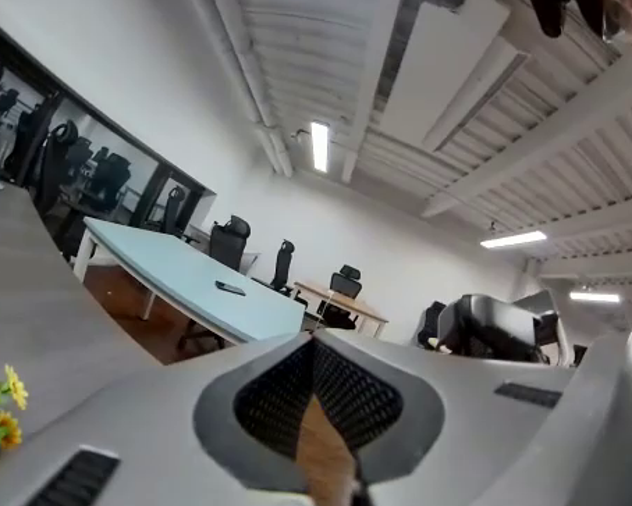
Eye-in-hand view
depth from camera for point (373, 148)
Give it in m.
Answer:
2.815 m.
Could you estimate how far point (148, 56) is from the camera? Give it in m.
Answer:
1.018 m.
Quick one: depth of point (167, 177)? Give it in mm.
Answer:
2272 mm.
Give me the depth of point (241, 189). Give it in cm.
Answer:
379.3 cm.
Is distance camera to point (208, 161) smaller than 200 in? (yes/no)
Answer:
Yes.
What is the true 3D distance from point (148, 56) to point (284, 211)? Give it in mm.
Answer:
3032 mm.
